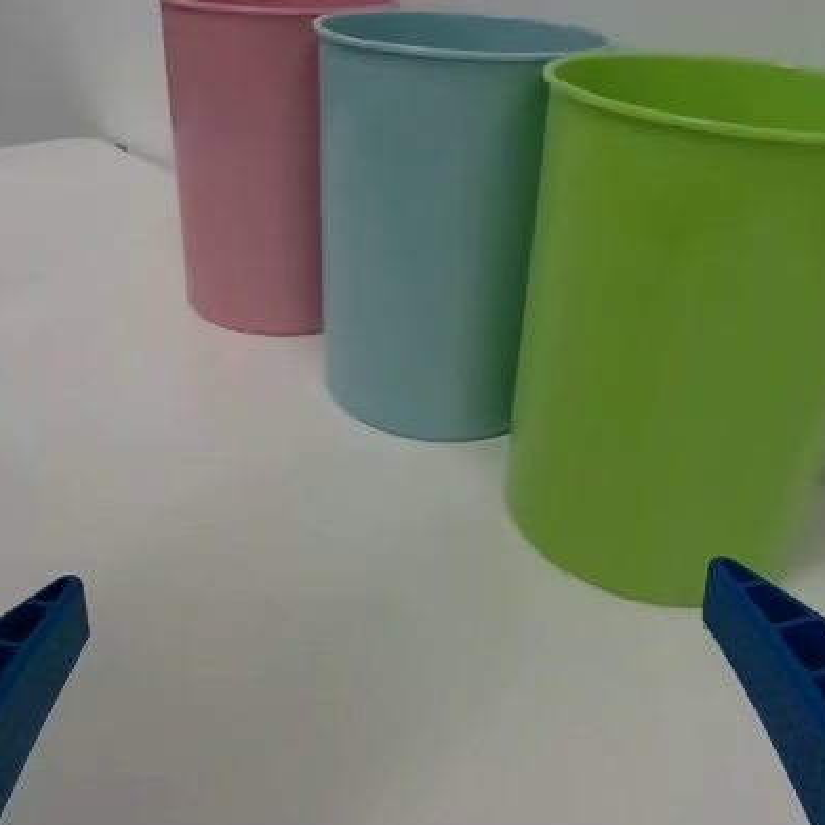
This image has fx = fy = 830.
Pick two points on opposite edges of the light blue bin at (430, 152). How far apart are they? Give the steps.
Real span ≈ 26.4 cm
Edge pixels: (433, 439), (462, 15)
Span in pixels = √((462 − 433)² + (439 − 15)²) = 425 px
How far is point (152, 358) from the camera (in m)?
0.560
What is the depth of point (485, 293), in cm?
44.3
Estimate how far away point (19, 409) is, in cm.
50.0
